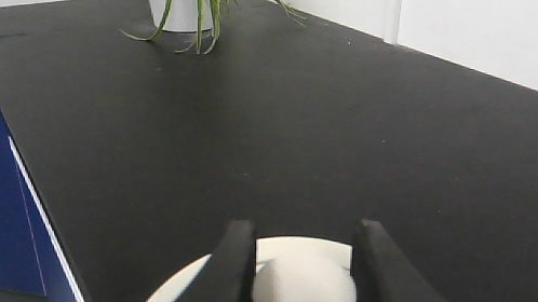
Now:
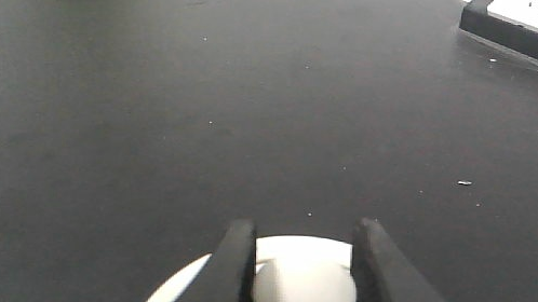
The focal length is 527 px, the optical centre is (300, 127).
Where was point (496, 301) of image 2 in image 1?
out of view
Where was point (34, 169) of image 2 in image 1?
hidden
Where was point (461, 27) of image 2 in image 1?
out of view
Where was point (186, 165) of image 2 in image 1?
[444, 246]
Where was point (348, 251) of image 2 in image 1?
moved
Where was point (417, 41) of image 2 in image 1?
[535, 136]
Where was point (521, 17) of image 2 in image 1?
out of view
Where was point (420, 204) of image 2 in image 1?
out of view
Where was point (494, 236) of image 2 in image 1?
out of view
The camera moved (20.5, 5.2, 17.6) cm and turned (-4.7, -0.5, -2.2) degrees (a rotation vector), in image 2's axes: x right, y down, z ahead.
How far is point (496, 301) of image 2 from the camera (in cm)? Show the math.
In image 1: out of view, so can't triangulate
Depth by eye ≈ 24.1 cm
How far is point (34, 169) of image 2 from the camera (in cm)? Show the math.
In image 1: hidden, so can't triangulate
Depth by eye ≈ 31.5 cm
